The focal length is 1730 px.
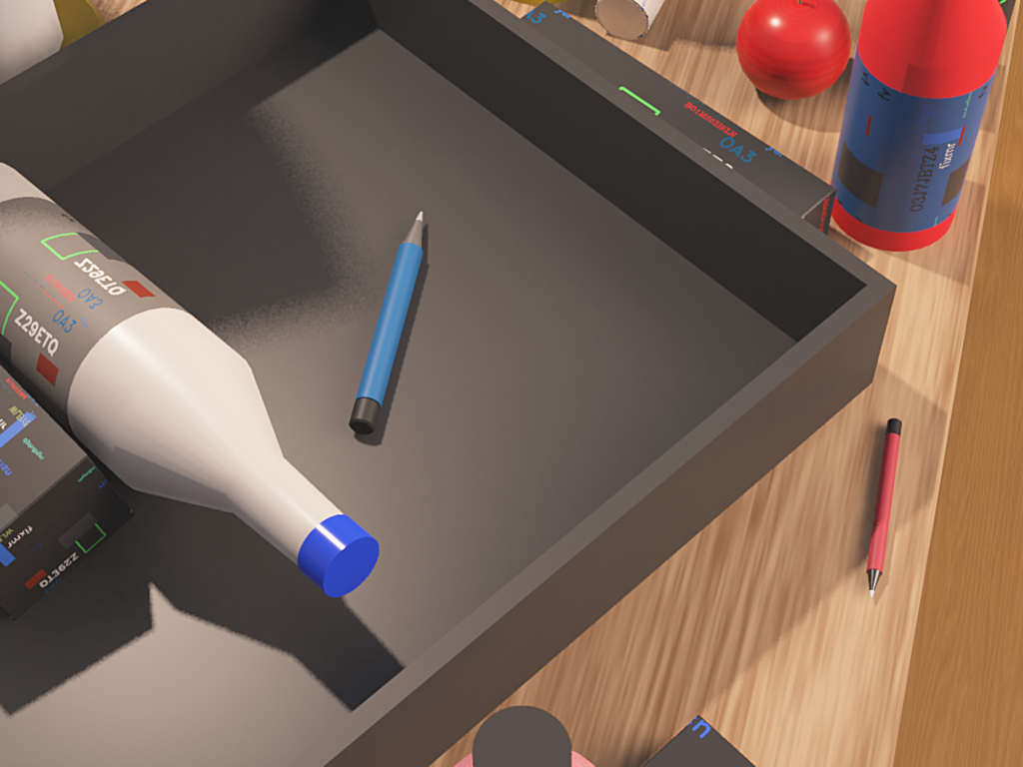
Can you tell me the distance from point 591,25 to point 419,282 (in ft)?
0.713

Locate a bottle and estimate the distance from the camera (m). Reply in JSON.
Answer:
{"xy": [154, 388], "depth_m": 0.739}

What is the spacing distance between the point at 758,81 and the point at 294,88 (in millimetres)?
260

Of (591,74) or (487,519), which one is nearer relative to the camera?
(487,519)

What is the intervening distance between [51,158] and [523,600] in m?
0.394

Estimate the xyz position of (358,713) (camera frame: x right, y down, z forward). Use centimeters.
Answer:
(-5.9, 12.8, 66.9)

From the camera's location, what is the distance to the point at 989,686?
1.454m

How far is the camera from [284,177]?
936 mm

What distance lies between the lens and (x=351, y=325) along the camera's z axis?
87.5cm

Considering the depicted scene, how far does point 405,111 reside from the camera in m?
0.964

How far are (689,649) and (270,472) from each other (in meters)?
0.201

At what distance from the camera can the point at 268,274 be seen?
89.5 cm

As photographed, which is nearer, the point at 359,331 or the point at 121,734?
the point at 121,734

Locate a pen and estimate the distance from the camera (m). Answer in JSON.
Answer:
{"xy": [883, 502], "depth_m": 0.802}

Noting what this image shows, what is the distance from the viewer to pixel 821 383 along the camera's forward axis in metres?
0.799

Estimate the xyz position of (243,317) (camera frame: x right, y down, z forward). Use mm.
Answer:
(-136, -34, 879)

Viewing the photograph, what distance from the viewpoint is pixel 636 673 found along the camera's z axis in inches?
29.91

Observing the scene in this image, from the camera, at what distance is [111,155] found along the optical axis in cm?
94.8

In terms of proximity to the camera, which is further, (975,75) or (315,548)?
(975,75)
